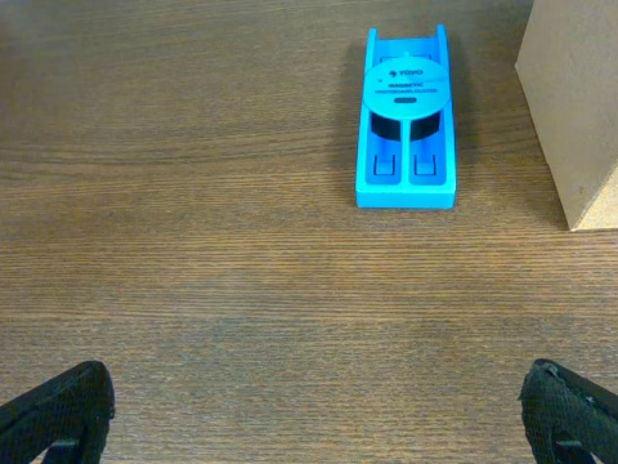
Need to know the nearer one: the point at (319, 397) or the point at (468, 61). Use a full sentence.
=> Measured from the camera, the closer of the point at (319, 397) and the point at (468, 61) is the point at (319, 397).
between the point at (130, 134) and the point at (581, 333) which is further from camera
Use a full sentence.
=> Looking at the point at (130, 134) and the point at (581, 333), the one further back is the point at (130, 134).
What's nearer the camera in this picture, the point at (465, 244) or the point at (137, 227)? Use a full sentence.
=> Of the point at (465, 244) and the point at (137, 227), the camera is closer to the point at (465, 244).
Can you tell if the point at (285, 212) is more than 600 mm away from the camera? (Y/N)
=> N
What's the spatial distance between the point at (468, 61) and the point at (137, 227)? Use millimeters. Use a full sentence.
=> The estimated distance from the point at (137, 227) to the point at (468, 61) is 248 mm.
